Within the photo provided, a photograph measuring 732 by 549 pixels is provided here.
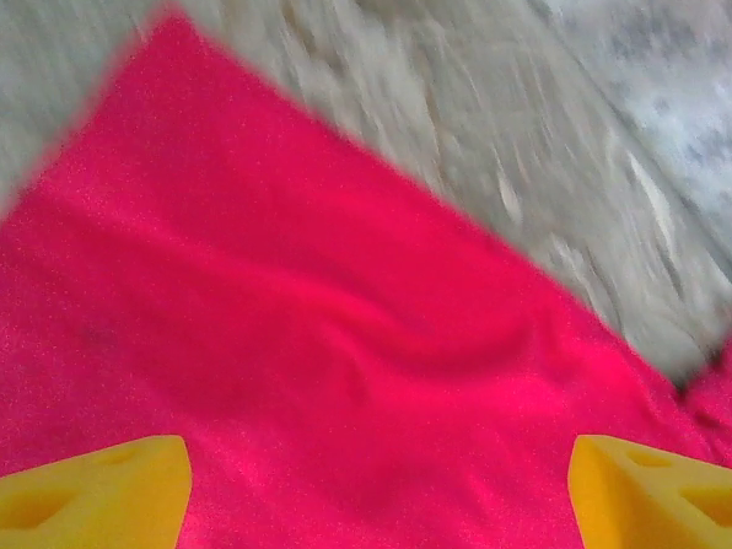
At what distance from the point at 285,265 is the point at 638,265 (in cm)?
27.7

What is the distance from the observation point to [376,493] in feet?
0.774

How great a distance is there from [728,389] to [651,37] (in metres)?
0.284

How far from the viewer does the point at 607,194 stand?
0.335 metres

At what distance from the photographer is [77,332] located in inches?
6.76

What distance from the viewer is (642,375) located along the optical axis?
35.4cm

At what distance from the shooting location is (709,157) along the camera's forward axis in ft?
1.194

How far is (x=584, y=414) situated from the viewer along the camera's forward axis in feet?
1.047

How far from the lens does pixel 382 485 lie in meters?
0.237

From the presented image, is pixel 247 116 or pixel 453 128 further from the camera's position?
pixel 453 128

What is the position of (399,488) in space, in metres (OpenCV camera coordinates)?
(0.017, 0.109, 0.243)

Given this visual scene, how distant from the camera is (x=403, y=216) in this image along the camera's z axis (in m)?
0.243

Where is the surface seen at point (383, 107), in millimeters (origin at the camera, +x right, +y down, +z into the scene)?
(9, -83, 239)

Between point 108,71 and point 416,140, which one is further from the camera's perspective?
point 416,140

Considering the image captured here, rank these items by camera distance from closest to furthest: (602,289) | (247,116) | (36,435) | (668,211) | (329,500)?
1. (36,435)
2. (247,116)
3. (329,500)
4. (602,289)
5. (668,211)

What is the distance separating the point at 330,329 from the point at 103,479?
152 mm

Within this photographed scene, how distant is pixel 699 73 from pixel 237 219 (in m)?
0.309

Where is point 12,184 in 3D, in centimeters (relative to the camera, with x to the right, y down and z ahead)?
(-11.9, -3.0, 16.3)

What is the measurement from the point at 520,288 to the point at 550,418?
8.8cm

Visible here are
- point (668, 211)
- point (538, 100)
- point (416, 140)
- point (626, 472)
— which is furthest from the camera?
point (668, 211)

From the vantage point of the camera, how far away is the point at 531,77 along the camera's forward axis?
29.4 centimetres

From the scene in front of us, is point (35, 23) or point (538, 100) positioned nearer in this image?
point (35, 23)

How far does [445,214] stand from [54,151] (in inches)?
6.92
